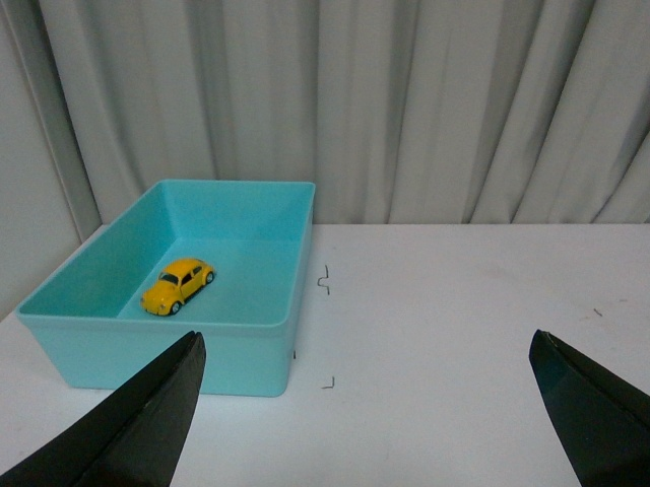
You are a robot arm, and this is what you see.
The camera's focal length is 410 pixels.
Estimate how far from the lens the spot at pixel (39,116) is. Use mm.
In camera coordinates, the spot at pixel (39,116) has a depth of 520 mm.

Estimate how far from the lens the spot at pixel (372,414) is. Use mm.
In camera coordinates, the spot at pixel (372,414) has a depth of 380 mm.

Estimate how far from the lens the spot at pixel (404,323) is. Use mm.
In camera coordinates, the spot at pixel (404,323) has a depth of 488 mm.

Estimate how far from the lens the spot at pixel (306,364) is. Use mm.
In camera coordinates, the spot at pixel (306,364) has a depth of 428 mm.

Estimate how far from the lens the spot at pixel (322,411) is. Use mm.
In camera coordinates, the spot at pixel (322,411) has a depth of 381 mm.

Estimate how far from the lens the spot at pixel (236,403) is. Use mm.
In camera coordinates, the spot at pixel (236,403) has a depth of 387 mm.

